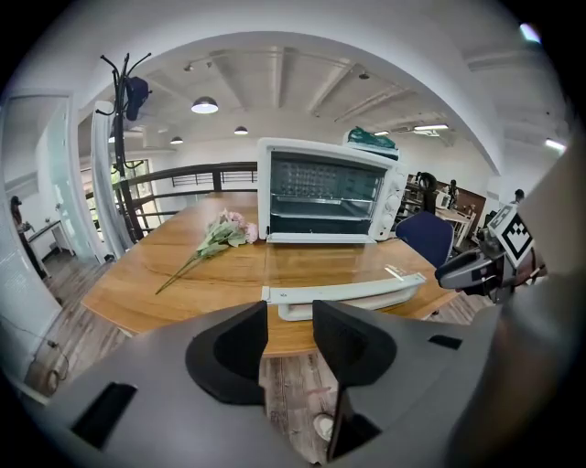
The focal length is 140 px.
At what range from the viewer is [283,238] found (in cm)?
36.8

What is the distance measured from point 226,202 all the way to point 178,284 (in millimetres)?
624

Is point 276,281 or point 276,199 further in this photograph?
point 276,199

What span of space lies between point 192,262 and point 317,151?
0.387 metres

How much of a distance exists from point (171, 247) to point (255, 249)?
25.4 centimetres

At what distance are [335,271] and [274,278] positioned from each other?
0.463ft

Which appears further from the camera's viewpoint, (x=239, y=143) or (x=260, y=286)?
(x=239, y=143)

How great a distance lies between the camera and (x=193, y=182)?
227.59 inches

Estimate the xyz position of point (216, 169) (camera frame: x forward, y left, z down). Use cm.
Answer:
(97.8, 59.6, -52.1)

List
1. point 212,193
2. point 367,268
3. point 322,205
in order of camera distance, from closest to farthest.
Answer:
point 367,268
point 322,205
point 212,193

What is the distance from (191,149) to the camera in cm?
477.3

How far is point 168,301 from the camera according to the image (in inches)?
7.41

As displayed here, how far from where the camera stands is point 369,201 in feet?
1.296

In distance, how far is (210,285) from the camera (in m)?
0.238

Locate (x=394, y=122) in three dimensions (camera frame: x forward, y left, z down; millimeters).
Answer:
(3455, -3771, -4077)

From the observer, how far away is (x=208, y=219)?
1.707 feet

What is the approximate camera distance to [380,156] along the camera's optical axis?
287mm
